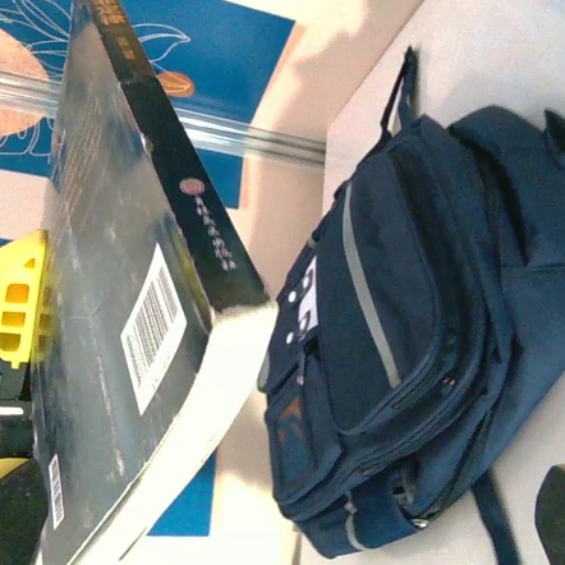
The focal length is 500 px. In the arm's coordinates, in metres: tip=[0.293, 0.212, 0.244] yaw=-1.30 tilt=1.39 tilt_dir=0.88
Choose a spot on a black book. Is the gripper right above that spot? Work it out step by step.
Black book: at (120, 294)
Where the gripper would land: right of the image
Error right in the image: about -0.035 m
Error up in the image: about 0.053 m
Image right, in the arm's axes = (cos(yaw), sin(yaw)) = (cos(-1.30), sin(-1.30)) = (0.267, -0.964)
Image up, in the arm's axes = (-sin(yaw), cos(yaw)) = (0.964, 0.267)
Move = error right * image right + error up * image up = -0.035 * (0.267, -0.964) + 0.053 * (0.964, 0.267) = (0.042, 0.048) m
Goal = tip + move = (0.293, 0.212) + (0.042, 0.048) = (0.335, 0.260) m
Length of the move = sqrt(0.042^2 + 0.048^2) = 0.064 m
Lined up (within 0.02 m)? 0.064 >= 0.02, so no
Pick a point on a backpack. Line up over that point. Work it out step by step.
Backpack: at (440, 307)
Where the gripper would land: right of the image
Error right in the image: about -0.162 m
Error up in the image: about 0.142 m
Image right, in the arm's axes = (cos(yaw), sin(yaw)) = (cos(-1.30), sin(-1.30)) = (0.267, -0.964)
Image up, in the arm's axes = (-sin(yaw), cos(yaw)) = (0.964, 0.267)
Move = error right * image right + error up * image up = -0.162 * (0.267, -0.964) + 0.142 * (0.964, 0.267) = (0.094, 0.194) m
Goal = tip + move = (0.293, 0.212) + (0.094, 0.194) = (0.387, 0.406) m
Length of the move = sqrt(0.094^2 + 0.194^2) = 0.216 m
Lined up to begin with (within 0.02 m)? 0.216 >= 0.02, so no
